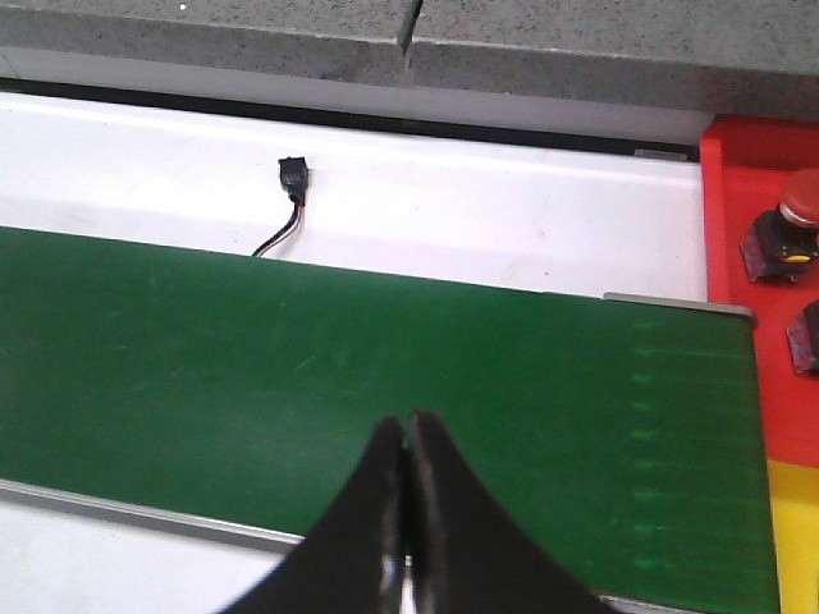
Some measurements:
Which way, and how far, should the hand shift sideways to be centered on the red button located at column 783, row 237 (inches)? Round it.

9 right

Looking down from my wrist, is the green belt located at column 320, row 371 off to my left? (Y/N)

Y.

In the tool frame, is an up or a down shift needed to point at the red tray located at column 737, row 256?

down

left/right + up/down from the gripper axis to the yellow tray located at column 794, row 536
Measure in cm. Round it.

20 right / 17 down

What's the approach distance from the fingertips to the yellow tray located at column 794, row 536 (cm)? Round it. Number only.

18

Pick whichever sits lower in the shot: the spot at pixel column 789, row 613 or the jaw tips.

The spot at pixel column 789, row 613.

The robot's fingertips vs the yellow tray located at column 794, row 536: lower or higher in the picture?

Higher.

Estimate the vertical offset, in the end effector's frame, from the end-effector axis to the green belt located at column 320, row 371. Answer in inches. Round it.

3 down

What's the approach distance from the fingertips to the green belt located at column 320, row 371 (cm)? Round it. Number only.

20

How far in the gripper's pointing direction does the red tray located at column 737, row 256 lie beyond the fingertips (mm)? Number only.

311

